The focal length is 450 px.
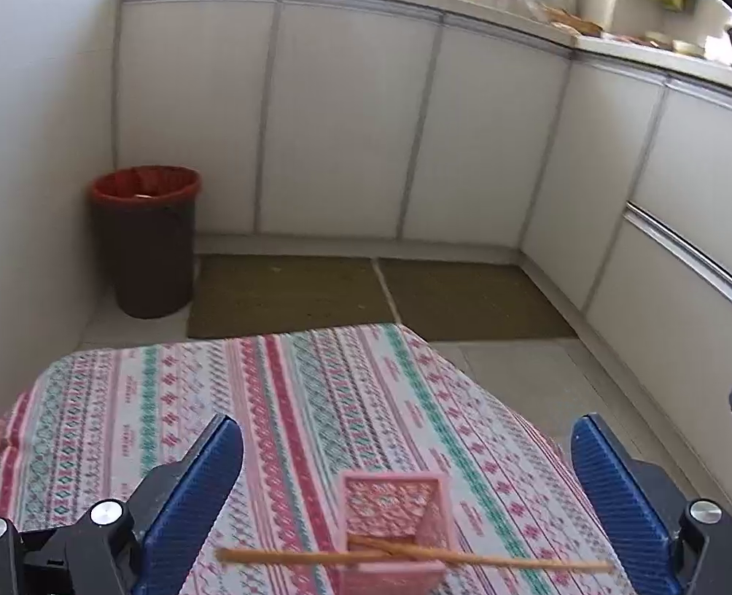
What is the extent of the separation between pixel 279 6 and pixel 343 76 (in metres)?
0.235

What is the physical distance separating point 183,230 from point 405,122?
0.589 m

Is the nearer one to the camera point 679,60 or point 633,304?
point 679,60

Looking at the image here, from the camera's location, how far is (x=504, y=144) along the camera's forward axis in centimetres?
113.0

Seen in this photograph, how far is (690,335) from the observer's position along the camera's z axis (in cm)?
68.8

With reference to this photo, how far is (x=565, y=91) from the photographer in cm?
105.4

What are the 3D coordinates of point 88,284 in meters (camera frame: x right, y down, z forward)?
(-0.621, -0.031, 0.865)

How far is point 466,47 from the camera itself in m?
0.970

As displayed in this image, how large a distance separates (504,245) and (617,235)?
0.444m

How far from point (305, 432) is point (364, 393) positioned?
8.5 cm

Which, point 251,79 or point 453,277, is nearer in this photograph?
point 251,79

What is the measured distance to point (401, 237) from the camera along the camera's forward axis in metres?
1.250

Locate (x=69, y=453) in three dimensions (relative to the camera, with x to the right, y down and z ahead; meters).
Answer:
(-0.294, 0.150, 0.351)

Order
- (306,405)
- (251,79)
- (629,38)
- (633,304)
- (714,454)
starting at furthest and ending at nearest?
(629,38) → (251,79) → (633,304) → (714,454) → (306,405)

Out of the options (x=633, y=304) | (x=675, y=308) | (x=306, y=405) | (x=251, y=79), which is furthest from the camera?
(x=251, y=79)

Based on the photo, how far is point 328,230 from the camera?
1.202 meters

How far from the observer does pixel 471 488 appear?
39.4 centimetres

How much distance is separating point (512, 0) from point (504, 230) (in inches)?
34.77

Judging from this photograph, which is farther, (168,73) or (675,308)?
(168,73)

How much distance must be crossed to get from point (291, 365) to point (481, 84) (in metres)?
0.897

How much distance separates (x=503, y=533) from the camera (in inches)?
13.79

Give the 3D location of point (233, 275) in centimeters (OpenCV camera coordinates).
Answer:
(-34.1, -5.5, 112.2)

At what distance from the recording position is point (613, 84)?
2.834ft
